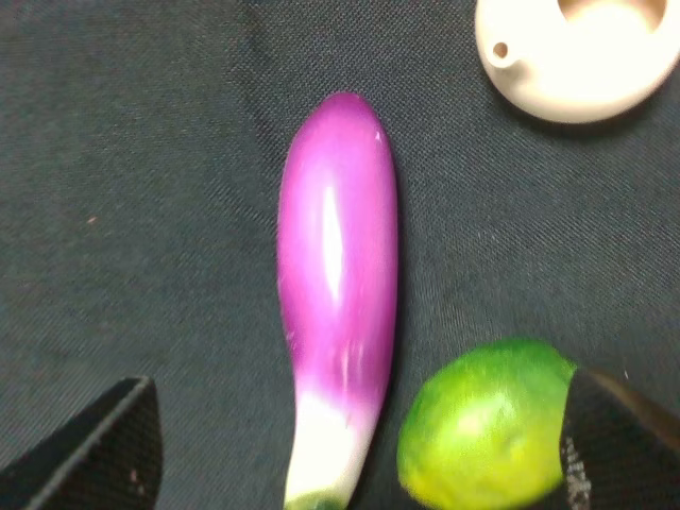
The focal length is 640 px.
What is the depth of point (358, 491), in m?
0.288
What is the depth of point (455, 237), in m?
0.300
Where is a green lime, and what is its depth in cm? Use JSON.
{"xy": [478, 448], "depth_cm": 24.3}
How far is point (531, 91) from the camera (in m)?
0.268
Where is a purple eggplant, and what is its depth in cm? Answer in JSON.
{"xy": [338, 259], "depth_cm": 25.3}
